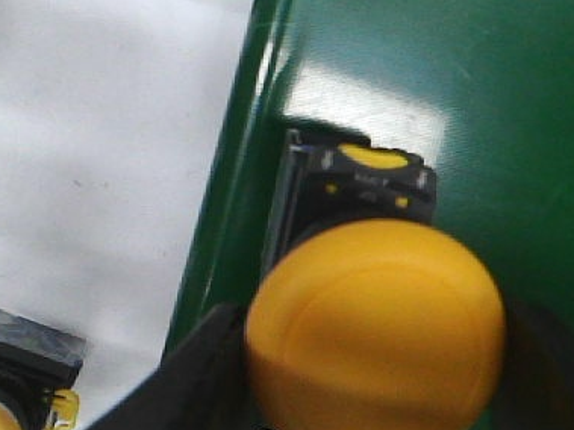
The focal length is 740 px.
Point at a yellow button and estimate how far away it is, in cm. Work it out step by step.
Pixel: (376, 326)
Endpoints: (247, 342), (503, 342)
Size in pixels = 503 - 247 = 256 px
True size ≈ 4.0 cm
Distance = focal length · true size / size in pixels = 740 · 4.0 / 256 = 11.6 cm
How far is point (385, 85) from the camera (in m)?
0.20
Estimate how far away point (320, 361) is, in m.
0.11
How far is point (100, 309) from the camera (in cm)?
26.3
